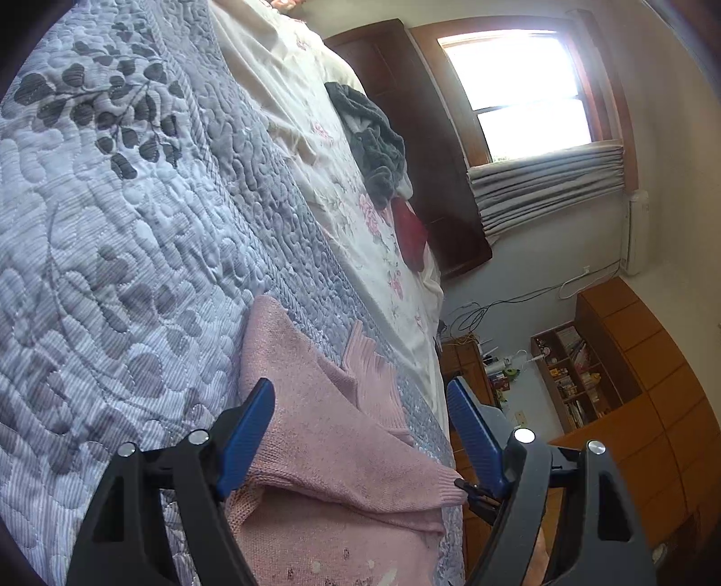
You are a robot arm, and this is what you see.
point (324, 263) depth from viewpoint - 0.43m
point (221, 289) depth from viewpoint - 0.20m
point (441, 222) depth from viewpoint - 1.69m
point (187, 201) depth from viewpoint - 0.17m
